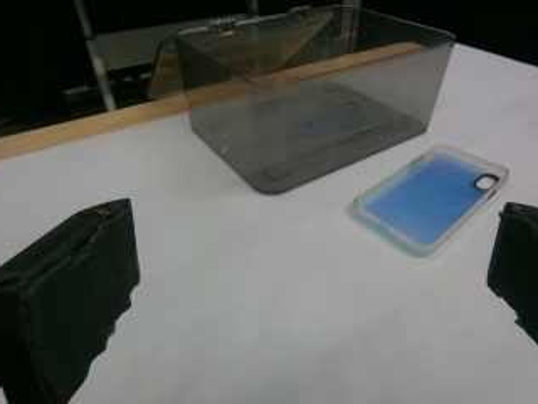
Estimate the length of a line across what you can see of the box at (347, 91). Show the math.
Physical size ≈ 25.8 cm
Opposite edges: (189, 116), (443, 76)
Size in pixels = √((443 - 189)² + (116 - 76)²) = 257 px
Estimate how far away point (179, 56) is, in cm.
35.5
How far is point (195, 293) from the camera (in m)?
0.24
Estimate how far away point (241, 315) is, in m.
0.23
